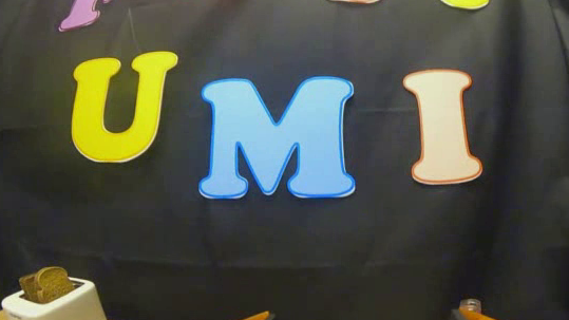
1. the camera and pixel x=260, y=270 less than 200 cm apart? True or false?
True
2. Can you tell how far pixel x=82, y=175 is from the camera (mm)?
It's roughly 758 mm from the lens.
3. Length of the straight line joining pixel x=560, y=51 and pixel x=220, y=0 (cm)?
Best guess: 93.2 cm.
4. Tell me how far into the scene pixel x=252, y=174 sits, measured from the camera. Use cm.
The camera is 71.4 cm from pixel x=252, y=174.
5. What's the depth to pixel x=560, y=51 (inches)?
25.0 in, roughly.
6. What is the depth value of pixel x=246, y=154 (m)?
Looks like 0.721 m.
